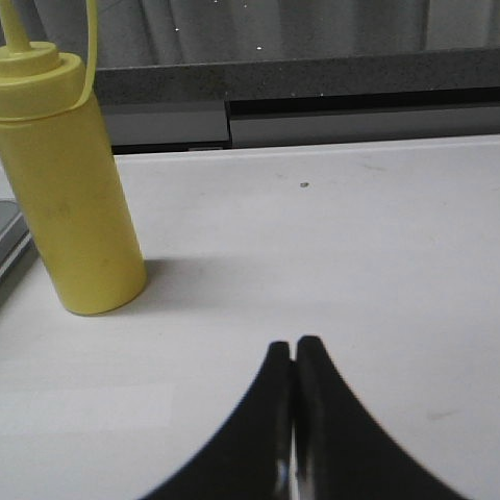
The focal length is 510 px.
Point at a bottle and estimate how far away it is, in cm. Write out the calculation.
Location: (64, 198)
Edge pixels: (33, 42), (83, 314)
Span in the image = sqrt((83 - 33)^2 + (314 - 42)^2) = 277 px
Real span: about 17.4 cm
Distance = focal length * real span / span in the image = 510 * 17.4 / 277 = 32.0 cm
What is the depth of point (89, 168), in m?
0.300
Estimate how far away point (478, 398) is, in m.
0.283
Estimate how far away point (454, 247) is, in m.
0.400
